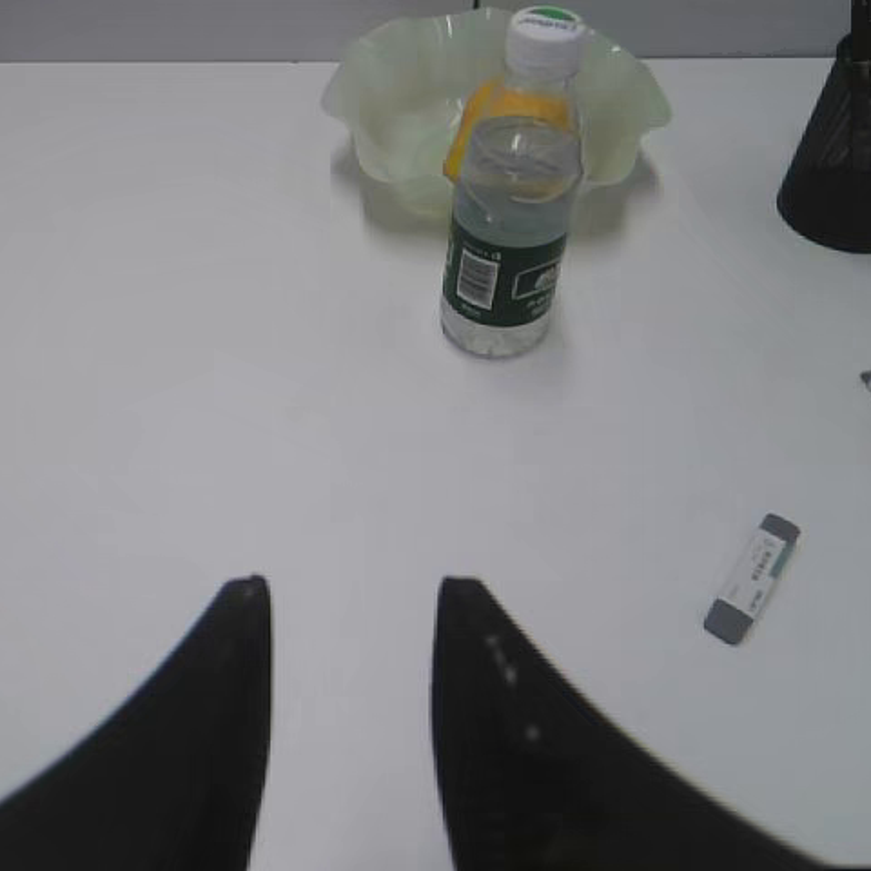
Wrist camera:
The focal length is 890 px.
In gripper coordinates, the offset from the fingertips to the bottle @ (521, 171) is 8.0 cm right, 3.0 cm up and 30.9 cm forward.
